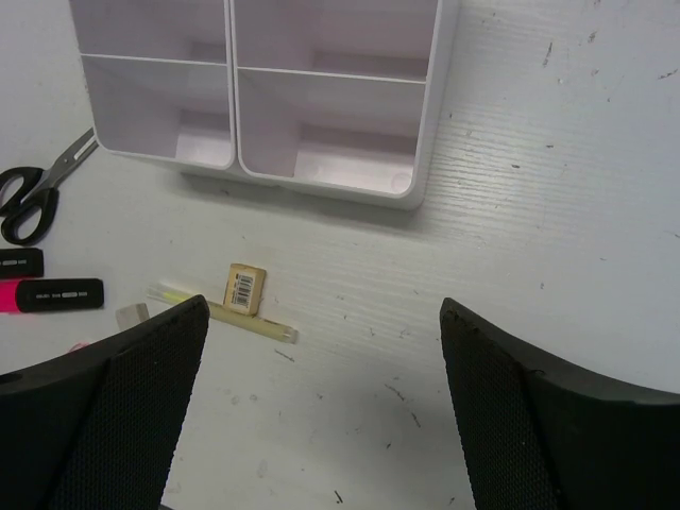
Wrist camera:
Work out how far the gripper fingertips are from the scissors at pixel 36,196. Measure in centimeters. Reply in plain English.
The straight-line distance between the gripper tips and the scissors at pixel 36,196 is 32.0 centimeters.
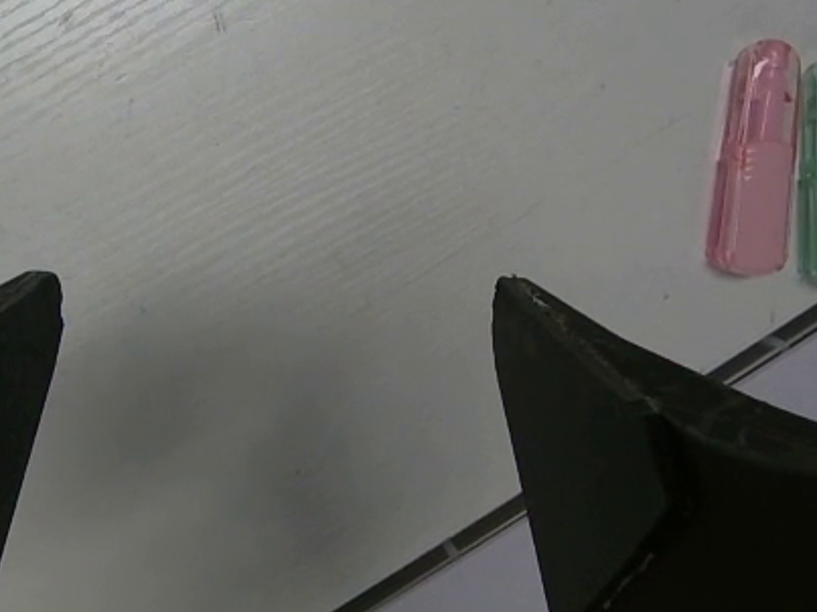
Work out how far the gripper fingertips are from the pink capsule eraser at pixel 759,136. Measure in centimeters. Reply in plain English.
The straight-line distance between the gripper tips and the pink capsule eraser at pixel 759,136 is 22.0 centimeters.
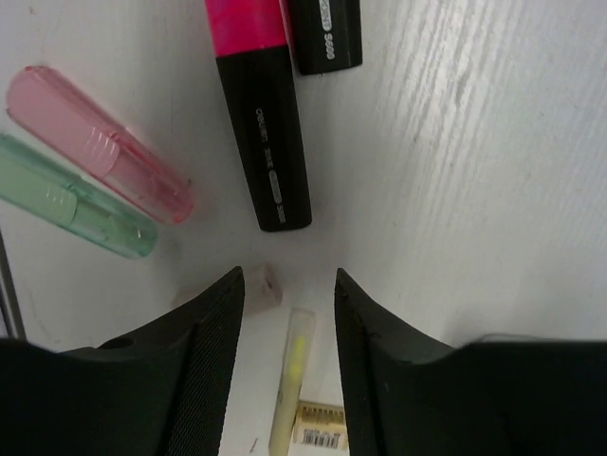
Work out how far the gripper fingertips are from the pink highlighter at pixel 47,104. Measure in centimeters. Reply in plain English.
The straight-line distance between the gripper tips and the pink highlighter at pixel 47,104 is 12.1 centimeters.
